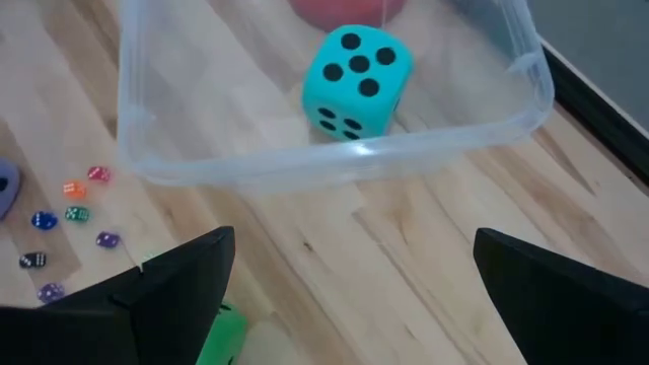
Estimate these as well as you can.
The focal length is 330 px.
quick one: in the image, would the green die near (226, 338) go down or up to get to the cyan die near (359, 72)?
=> up
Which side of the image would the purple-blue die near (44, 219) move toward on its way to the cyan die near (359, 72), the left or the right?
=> right
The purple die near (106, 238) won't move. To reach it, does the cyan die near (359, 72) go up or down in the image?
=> down
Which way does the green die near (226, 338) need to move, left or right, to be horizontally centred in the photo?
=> right
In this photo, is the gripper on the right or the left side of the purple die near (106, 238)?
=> right
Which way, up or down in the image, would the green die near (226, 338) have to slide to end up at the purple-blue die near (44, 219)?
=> up
